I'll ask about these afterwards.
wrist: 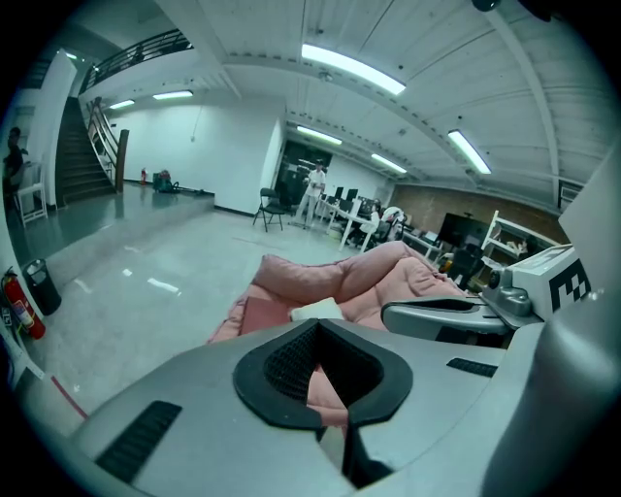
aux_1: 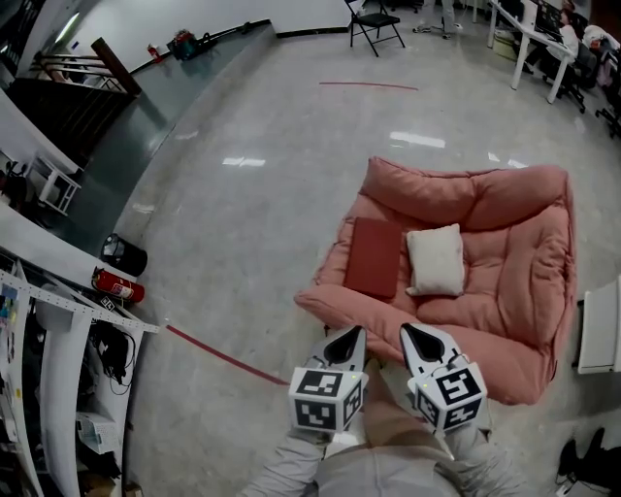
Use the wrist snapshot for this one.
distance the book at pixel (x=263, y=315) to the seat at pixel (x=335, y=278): 1 foot
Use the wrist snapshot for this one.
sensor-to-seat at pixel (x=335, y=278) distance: 2 feet
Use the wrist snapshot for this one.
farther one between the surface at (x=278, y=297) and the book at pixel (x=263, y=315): the surface at (x=278, y=297)
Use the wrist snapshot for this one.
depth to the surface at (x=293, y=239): 9 feet
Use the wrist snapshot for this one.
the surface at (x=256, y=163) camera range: 9 feet
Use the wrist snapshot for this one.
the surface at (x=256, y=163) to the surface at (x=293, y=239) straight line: 6 feet
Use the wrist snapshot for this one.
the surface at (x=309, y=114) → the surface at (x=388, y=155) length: 8 feet
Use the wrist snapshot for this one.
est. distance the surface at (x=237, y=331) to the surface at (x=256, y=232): 7 feet
